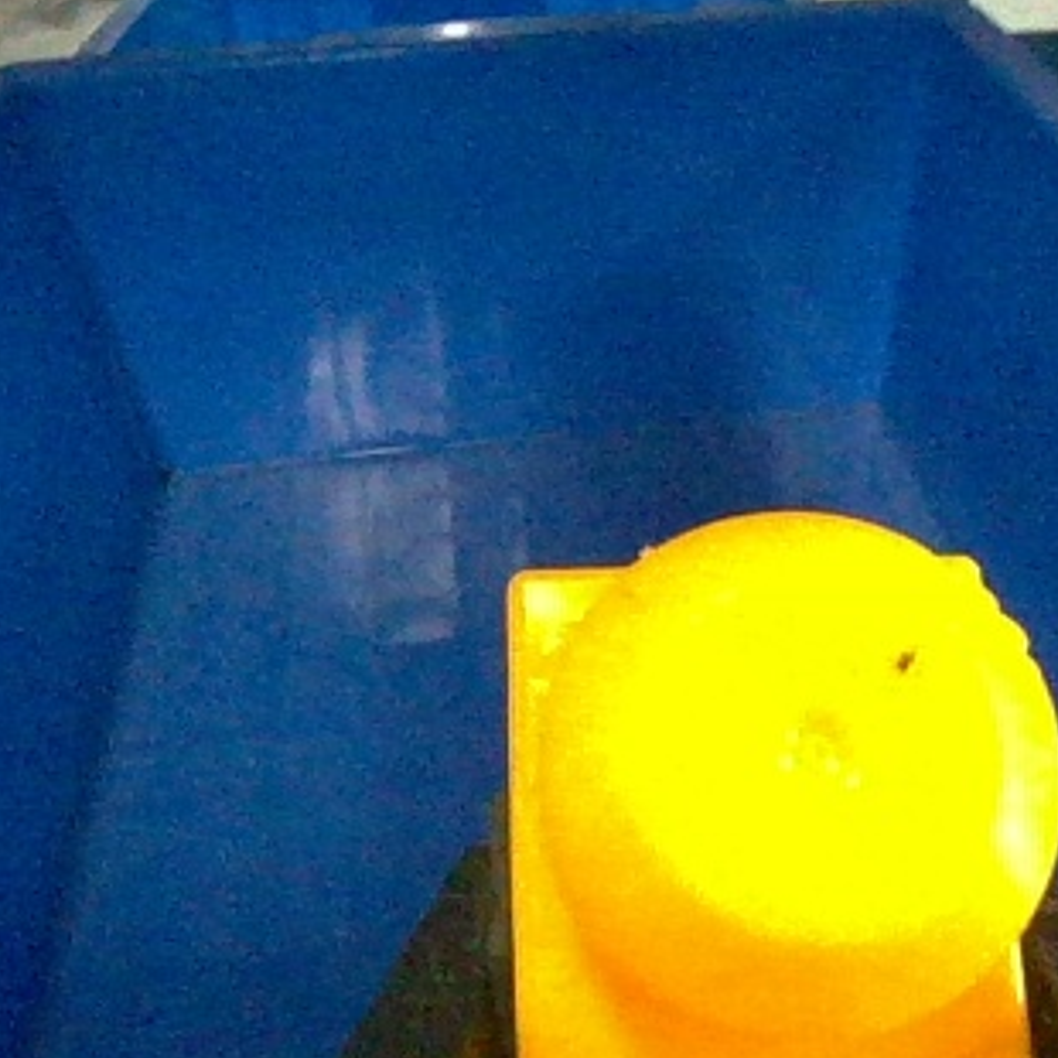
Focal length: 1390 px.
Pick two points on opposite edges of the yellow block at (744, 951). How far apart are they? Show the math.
Physical span ≈ 2.7 cm
Edges: (518, 958), (1016, 943)
Span in pixels = sqrt((1016 - 518)^2 + (958 - 943)^2) = 498 px
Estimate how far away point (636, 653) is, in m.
0.07
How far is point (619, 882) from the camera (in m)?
0.07
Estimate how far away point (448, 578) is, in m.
0.52
